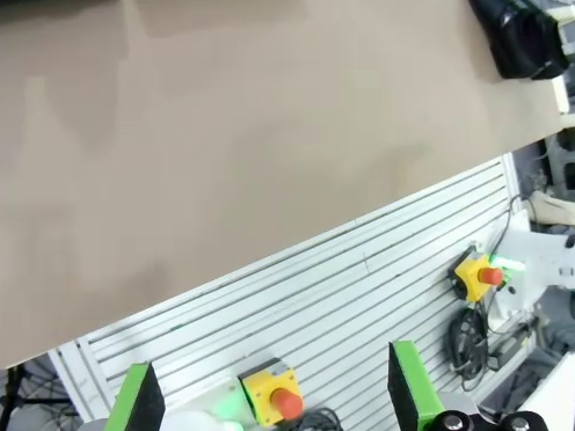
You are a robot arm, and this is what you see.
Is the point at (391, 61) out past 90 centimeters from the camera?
No
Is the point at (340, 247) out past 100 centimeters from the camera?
No
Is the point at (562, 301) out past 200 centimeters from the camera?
Yes
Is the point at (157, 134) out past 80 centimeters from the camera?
No
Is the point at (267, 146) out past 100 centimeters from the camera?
No
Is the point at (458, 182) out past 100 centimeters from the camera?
No
